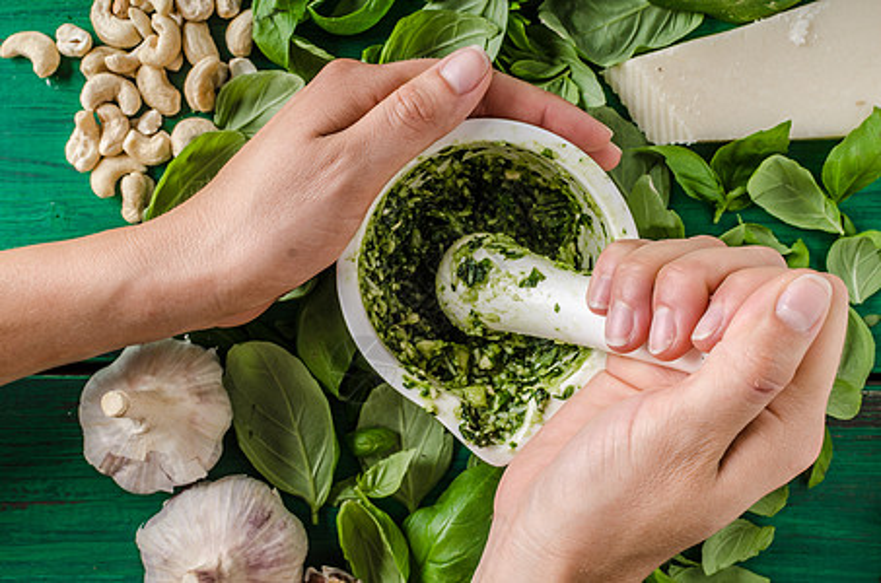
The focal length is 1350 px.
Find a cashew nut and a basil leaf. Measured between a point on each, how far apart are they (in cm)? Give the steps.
Cashew nut: at (84, 142), depth ≈ 47.4 cm
Basil leaf: at (282, 420), depth ≈ 47.5 cm
Difference across the image ≈ 12.0 cm
Depth difference = 47.5 - 47.4 = 0.1 cm
Total distance = √(difference across the image² + depth difference²) = √(12.0² + 0.1²) = 12.0 cm
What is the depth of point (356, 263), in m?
0.437
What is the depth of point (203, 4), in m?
0.474
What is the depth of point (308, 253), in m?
0.424
